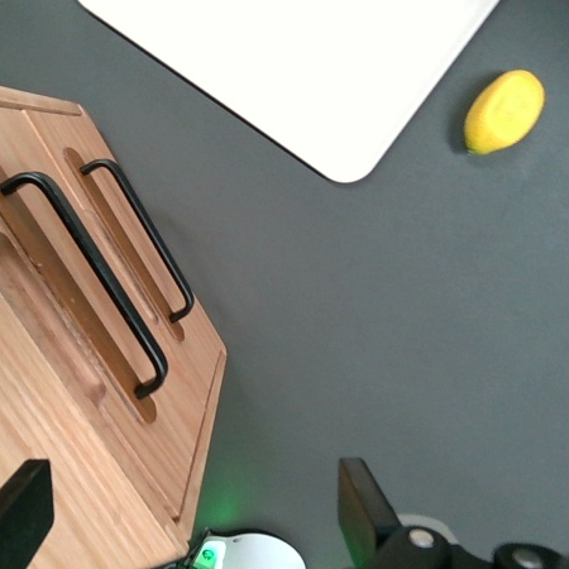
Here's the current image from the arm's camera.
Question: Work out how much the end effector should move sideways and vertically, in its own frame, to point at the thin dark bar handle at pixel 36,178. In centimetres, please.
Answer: The gripper should go 10.4 cm to the left and 10.8 cm up.

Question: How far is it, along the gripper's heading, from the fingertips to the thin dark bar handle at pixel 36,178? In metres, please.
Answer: 0.156 m ahead.

